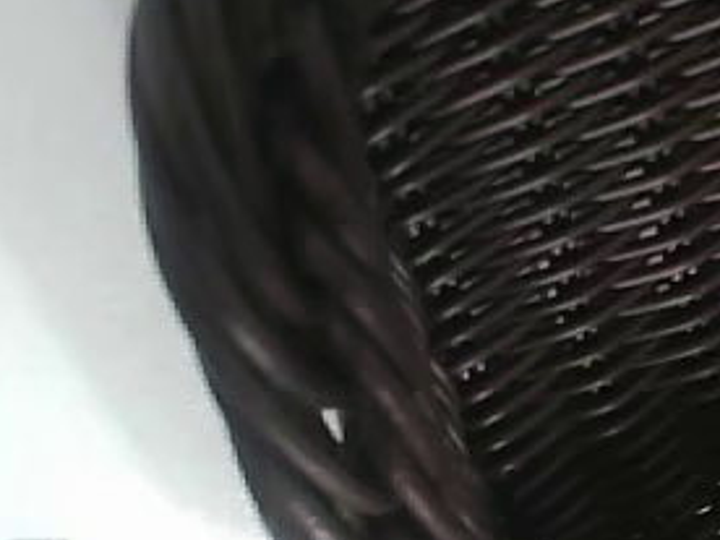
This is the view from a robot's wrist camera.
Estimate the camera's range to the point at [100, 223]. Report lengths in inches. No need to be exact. 8 in.
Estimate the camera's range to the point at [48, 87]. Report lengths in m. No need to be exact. 0.21 m.
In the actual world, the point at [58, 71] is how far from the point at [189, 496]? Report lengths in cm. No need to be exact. 7 cm.
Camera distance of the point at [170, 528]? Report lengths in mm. 230 mm.
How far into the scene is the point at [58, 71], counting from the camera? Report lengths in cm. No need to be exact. 21 cm.
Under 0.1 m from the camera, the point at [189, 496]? No.
